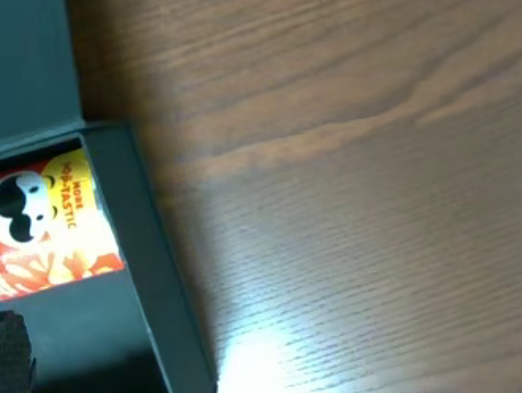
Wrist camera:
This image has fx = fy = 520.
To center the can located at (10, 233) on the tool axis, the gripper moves 4.9 in to the left and 2.4 in down.
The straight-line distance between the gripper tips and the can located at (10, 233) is 7.6 in.
